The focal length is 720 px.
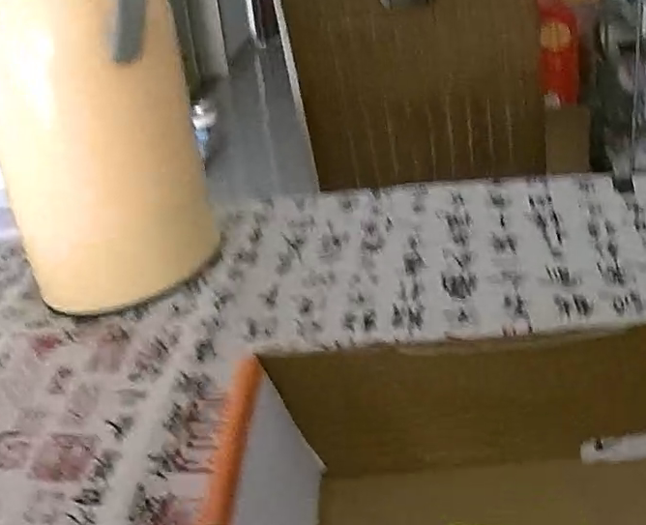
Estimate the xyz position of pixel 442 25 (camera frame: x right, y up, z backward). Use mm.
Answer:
(164, 354, -1024)

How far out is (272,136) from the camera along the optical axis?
2.895 m

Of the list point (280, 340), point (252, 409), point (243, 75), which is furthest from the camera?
point (243, 75)

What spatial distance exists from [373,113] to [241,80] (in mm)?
2796

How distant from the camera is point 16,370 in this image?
1.408 ft

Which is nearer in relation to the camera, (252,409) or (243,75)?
(252,409)

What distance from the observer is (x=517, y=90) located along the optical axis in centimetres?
106.7

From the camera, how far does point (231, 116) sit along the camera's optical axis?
3.194 meters

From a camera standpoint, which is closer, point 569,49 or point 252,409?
point 252,409

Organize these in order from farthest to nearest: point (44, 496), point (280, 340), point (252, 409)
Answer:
point (280, 340) → point (44, 496) → point (252, 409)

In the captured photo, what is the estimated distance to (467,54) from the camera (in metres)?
1.041

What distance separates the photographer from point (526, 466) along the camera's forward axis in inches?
11.58

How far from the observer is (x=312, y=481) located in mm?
294

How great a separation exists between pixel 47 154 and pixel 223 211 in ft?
0.593

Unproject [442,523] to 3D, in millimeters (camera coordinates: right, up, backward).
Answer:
(46, -105, -276)

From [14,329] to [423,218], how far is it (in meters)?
0.300

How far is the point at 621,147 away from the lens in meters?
1.906

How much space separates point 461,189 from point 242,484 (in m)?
0.364

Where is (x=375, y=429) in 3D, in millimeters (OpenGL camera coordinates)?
(21, -69, -294)

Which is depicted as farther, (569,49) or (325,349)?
(569,49)

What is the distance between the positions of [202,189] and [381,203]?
0.450 feet

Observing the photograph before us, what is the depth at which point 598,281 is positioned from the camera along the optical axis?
0.413 metres

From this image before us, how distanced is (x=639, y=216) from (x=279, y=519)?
353 millimetres
